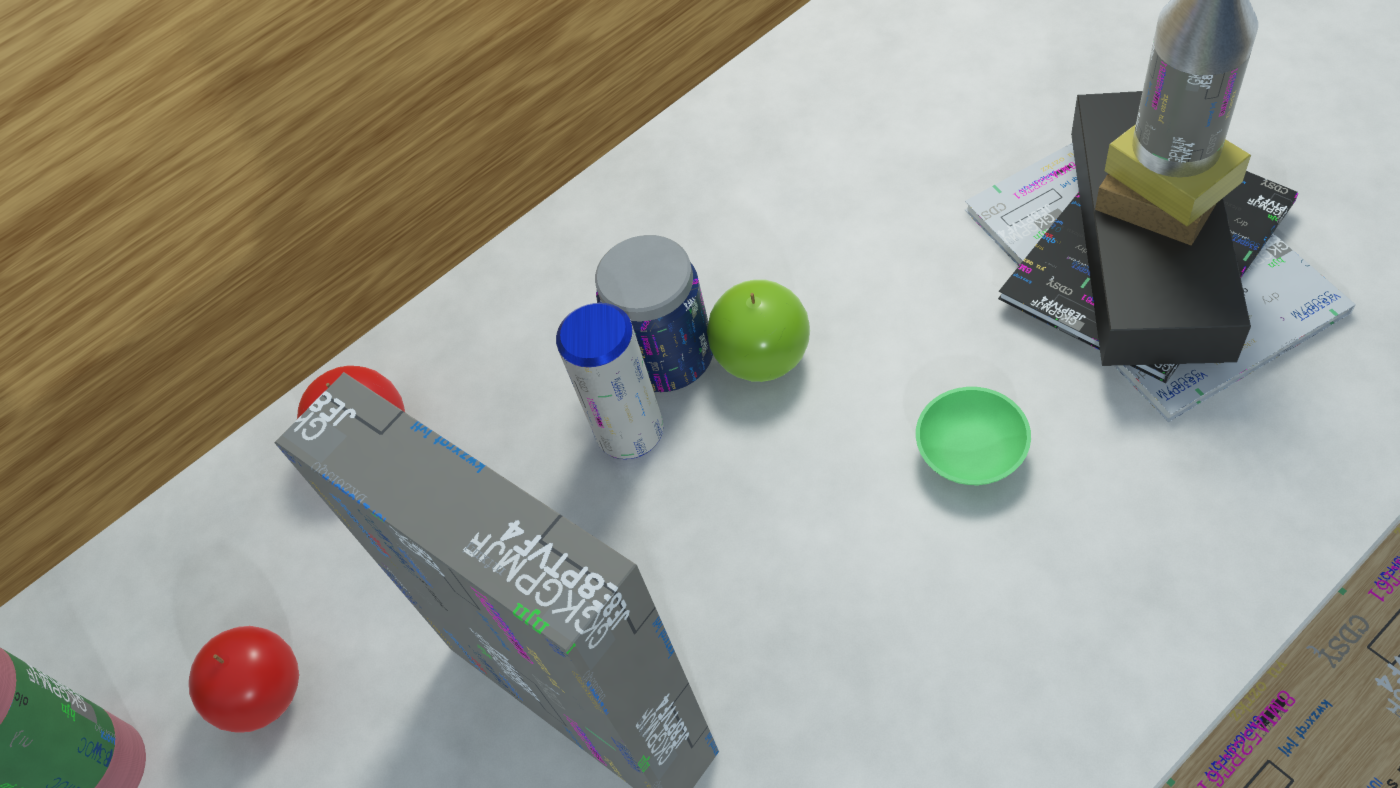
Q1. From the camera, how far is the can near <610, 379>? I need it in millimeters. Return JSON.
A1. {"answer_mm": 842}

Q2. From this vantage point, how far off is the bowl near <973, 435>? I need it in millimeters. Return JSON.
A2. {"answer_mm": 900}

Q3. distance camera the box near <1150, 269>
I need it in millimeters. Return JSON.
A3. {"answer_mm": 879}

